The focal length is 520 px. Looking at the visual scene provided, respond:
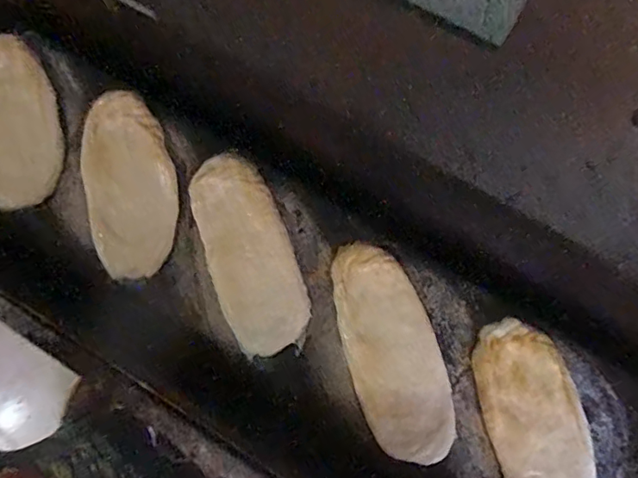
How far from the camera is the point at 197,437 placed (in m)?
0.68

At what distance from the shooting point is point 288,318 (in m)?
0.48

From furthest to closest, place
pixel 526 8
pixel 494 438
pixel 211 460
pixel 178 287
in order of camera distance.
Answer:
pixel 211 460 → pixel 178 287 → pixel 494 438 → pixel 526 8

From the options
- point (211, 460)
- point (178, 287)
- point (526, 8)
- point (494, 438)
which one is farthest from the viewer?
point (211, 460)

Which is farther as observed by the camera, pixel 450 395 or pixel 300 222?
pixel 300 222

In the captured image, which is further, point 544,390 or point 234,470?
point 234,470

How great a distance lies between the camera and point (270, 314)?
1.578 ft

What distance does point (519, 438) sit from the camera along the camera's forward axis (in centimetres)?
45.4

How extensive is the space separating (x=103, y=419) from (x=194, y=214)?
336 mm

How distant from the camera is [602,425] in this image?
0.46 metres

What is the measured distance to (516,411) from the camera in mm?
457

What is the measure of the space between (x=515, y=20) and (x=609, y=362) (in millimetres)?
316

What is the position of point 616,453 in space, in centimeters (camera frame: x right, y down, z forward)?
(26.1, 18.7, 45.9)

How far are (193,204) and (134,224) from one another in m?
0.06

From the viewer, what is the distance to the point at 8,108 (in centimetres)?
54.7

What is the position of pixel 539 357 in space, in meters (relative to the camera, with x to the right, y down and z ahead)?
(0.195, 0.105, 0.461)

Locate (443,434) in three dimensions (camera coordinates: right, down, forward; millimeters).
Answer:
(107, 167, 452)

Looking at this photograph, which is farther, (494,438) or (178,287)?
(178,287)

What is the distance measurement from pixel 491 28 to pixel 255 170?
0.825 feet

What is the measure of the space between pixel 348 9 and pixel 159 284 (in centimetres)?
31.5

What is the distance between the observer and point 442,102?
443 millimetres

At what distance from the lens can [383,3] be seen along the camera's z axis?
442mm

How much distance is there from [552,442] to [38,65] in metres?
0.62
